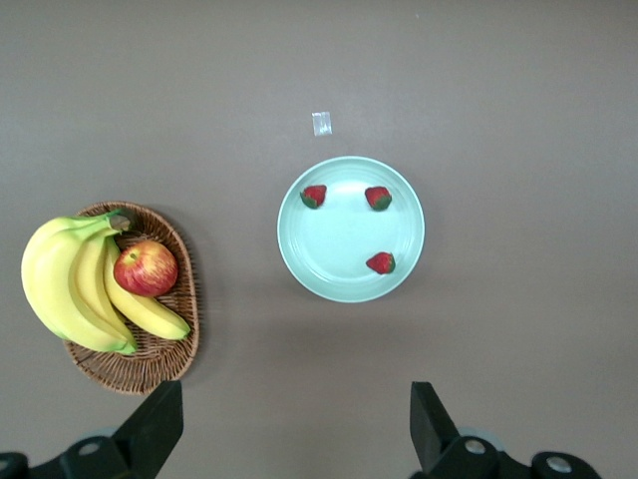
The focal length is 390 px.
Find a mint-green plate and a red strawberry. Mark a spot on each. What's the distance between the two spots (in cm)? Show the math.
Mint-green plate: at (329, 241), depth ~ 54.2 cm
Red strawberry: at (382, 261), depth ~ 51.9 cm
Gap across the image ~ 7.5 cm
Depth gap = 54.2 - 51.9 = 2.3 cm
Distance = sqrt(gap across the image**2 + depth gap**2) = sqrt(7.5**2 + 2.3**2) = 7.8 cm
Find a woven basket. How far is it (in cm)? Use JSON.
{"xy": [160, 359], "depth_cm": 56.9}
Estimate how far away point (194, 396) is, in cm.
58.6
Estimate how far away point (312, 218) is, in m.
0.54
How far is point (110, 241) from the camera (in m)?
0.52
